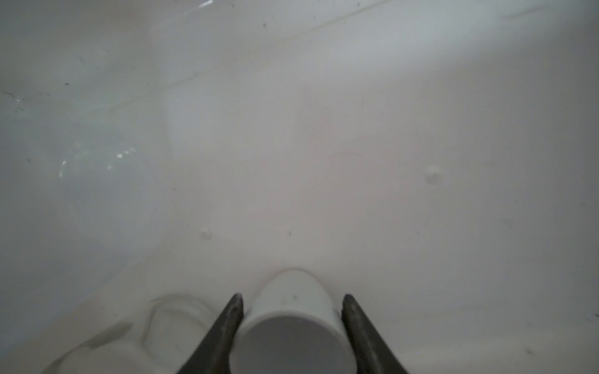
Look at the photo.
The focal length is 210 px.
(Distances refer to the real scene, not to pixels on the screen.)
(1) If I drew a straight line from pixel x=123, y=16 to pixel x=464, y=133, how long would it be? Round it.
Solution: 15 centimeters
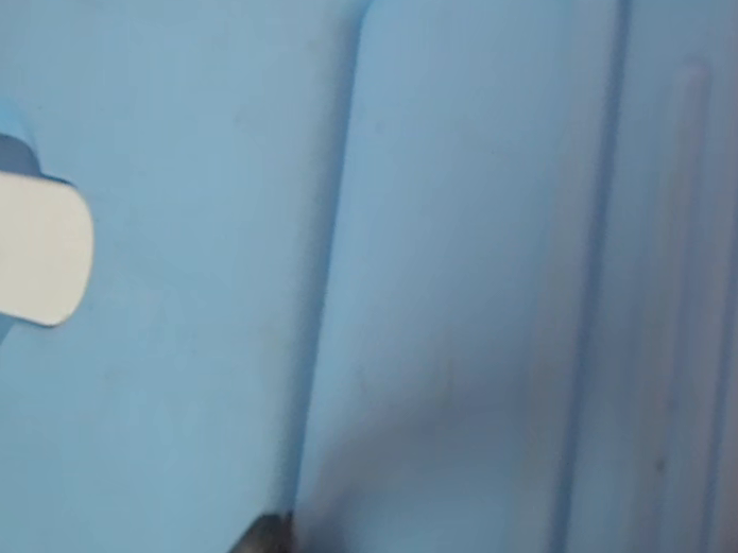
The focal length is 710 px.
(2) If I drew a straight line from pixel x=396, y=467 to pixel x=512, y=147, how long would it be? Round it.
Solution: 4 centimeters
